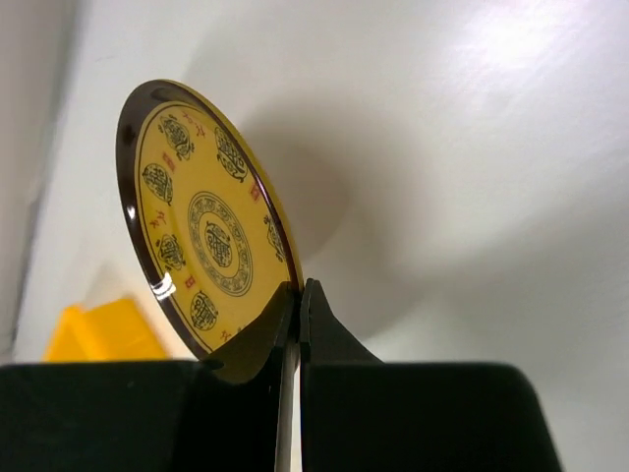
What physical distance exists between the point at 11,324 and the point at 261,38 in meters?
0.868

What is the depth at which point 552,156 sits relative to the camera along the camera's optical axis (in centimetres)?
15.6

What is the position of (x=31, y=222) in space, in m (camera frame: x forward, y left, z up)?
(0.551, 0.408, 0.023)

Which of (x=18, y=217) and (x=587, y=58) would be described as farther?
(x=18, y=217)

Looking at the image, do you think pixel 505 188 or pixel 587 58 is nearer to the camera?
pixel 587 58

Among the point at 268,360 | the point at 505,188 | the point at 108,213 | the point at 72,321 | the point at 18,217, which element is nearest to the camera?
the point at 268,360

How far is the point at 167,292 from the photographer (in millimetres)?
222

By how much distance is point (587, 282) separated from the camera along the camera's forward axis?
16.2cm

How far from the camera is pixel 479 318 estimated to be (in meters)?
0.196

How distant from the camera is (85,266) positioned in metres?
0.482

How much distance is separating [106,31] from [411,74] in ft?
0.867

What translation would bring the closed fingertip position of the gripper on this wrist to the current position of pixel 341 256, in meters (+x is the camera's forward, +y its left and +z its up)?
(0.087, -0.020, 0.009)

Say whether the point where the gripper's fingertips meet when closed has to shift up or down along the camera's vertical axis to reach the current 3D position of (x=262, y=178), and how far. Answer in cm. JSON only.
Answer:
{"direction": "up", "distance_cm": 4.0}

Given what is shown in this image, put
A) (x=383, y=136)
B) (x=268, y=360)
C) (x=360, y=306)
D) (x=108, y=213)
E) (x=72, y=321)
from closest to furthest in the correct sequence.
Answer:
1. (x=268, y=360)
2. (x=383, y=136)
3. (x=360, y=306)
4. (x=72, y=321)
5. (x=108, y=213)

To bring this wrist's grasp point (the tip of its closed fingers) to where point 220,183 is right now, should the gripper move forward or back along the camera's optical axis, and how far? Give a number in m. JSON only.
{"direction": "forward", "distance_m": 0.023}

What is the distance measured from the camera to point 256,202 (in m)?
0.159

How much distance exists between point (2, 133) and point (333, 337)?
1.545ft

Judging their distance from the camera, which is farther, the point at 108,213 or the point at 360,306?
the point at 108,213

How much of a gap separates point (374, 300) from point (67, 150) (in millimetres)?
379

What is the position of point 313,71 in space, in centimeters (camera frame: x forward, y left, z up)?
(20.9, 0.2, 9.0)

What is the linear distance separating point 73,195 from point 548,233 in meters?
0.470

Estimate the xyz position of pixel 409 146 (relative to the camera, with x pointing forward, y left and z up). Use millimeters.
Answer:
(190, -45, 45)

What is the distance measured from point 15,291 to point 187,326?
2.173 ft

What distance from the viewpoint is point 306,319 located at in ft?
0.333

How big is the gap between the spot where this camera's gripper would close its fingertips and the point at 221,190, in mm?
60

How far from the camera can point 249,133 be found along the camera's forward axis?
25.0cm

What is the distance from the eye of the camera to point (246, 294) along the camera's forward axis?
188mm
